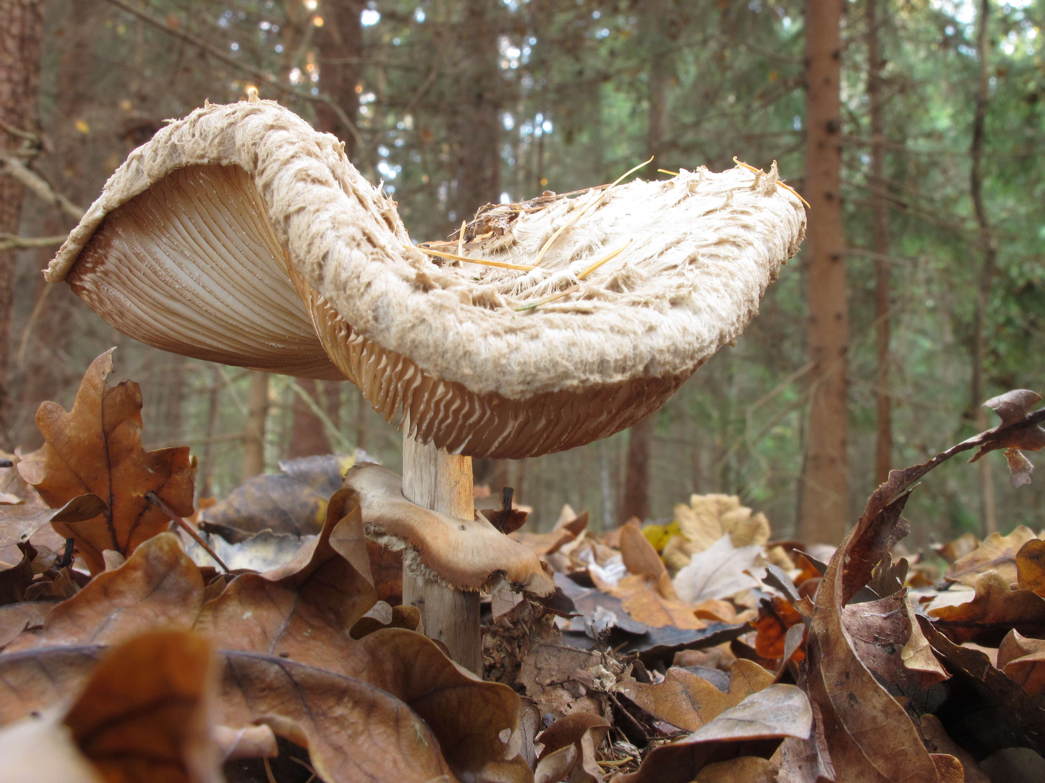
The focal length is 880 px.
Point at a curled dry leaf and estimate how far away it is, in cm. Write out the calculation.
Location: (106, 466)
Edges: (84, 376), (138, 543)
Size in pixels = √((138 - 84)² + (543 - 376)²) = 176 px
Real size ≈ 3.8 cm
Depth = focal length · real size / size in pixels = 880 · 3.8 / 176 = 19.0 cm
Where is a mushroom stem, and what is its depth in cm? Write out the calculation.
Location: (427, 595)
Edges: (430, 445), (457, 662)
Size in pixels = √((457 - 430)² + (662 - 445)²) = 219 px
Real size ≈ 4.7 cm
Depth = focal length · real size / size in pixels = 880 · 4.7 / 219 = 18.9 cm
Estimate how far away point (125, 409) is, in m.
0.189
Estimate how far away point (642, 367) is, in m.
0.150
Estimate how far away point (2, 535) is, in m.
0.185
